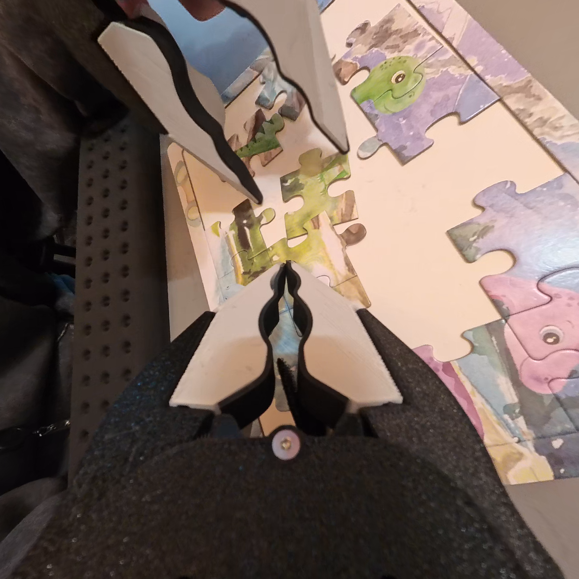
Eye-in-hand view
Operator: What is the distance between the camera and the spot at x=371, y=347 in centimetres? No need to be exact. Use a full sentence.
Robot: Seen from the camera, the spot at x=371, y=347 lies at a depth of 8 cm.
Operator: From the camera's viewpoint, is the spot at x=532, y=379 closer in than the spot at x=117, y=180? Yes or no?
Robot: Yes.
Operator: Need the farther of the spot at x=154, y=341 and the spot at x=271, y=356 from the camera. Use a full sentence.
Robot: When the spot at x=154, y=341 and the spot at x=271, y=356 are compared by camera distance, the farther is the spot at x=154, y=341.
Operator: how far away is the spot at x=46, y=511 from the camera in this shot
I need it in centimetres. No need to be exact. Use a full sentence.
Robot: The depth of the spot at x=46, y=511 is 18 cm.
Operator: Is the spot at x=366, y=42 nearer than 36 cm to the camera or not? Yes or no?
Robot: Yes.
